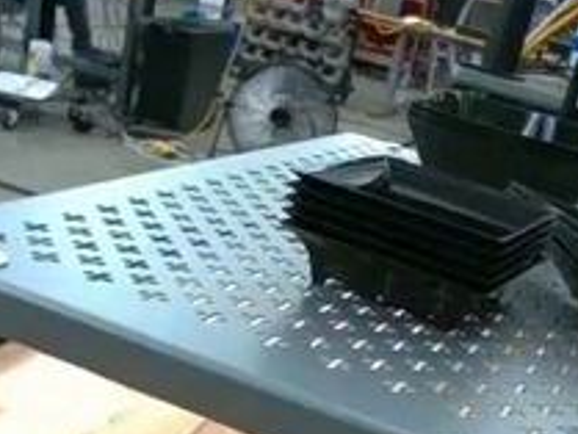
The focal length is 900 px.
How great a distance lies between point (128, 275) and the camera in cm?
22.6

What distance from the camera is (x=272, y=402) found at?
18.4 cm

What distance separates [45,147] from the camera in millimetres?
2984

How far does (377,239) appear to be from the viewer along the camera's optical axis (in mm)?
254

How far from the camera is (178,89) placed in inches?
138.00

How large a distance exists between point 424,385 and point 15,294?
0.093 meters

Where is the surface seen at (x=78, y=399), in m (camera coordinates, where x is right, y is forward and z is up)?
(-0.101, 0.443, -0.089)

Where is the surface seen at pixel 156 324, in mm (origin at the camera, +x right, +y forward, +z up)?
(-29, 203, -24)

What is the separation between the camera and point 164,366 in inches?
7.61

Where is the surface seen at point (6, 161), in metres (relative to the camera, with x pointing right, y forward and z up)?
(-0.826, 2.825, 0.154)

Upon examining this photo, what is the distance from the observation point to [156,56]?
3.508 metres

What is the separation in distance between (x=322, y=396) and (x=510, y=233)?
100 mm

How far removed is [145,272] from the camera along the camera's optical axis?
230mm

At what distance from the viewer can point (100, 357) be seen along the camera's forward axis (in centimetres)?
19.8
